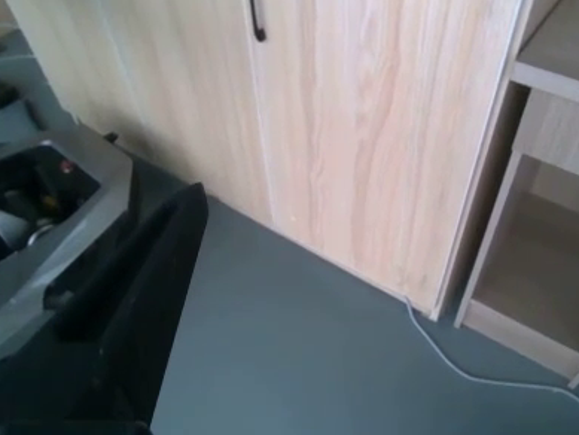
**Depth estimate for point column 21, row 54, please.
A. 3350 mm
B. 6936 mm
C. 1618 mm**
C

**Could you check which is nearer to the camera, point column 224, row 286 or point column 426, row 271?
A. point column 426, row 271
B. point column 224, row 286**
A

**Range to point column 225, row 398?
A. 1646 mm
B. 2808 mm
C. 965 mm**
C

